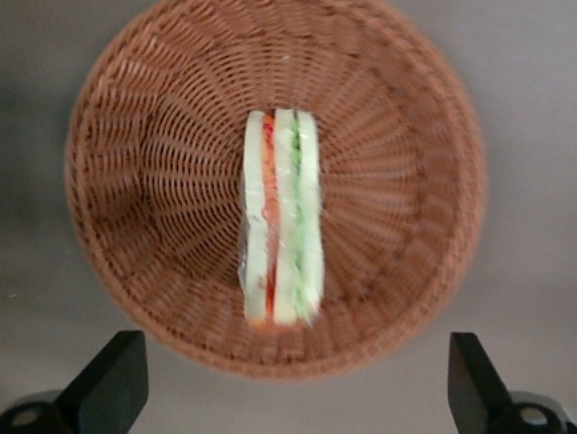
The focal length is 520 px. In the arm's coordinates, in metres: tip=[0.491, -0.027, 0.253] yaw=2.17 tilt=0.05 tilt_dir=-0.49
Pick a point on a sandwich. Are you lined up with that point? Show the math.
Sandwich: at (281, 217)
Where the gripper would land: (335, 184)
Gap right in the image ≈ -0.032 m
Gap up in the image ≈ -0.007 m
Image right, in the arm's axes = (cos(yaw), sin(yaw)) = (cos(2.17), sin(2.17)) = (-0.564, 0.826)
Image up, in the arm's axes = (-sin(yaw), cos(yaw)) = (-0.826, -0.564)
Move = gap right × image right + gap up × image up = -0.032 × (-0.564, 0.826) + (-0.007) × (-0.826, -0.564) = (0.024, -0.022) m
New position = tip + move = (0.491, -0.027) + (0.024, -0.022) = (0.515, -0.049) m
Distance to move = √(0.024² + (-0.022)²) = 0.033 m
Lined up (within 0.02 m)? 0.033 ≥ 0.02, so no
